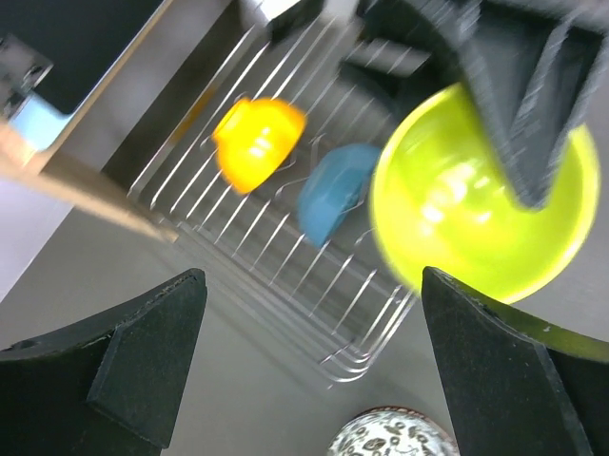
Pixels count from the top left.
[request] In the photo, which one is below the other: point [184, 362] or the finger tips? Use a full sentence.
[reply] Point [184, 362] appears below the finger tips in the photo.
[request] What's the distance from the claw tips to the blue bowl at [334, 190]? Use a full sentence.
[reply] The blue bowl at [334, 190] is located 20.2 cm from the end effector's fingertips.
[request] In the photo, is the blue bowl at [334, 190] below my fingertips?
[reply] No.
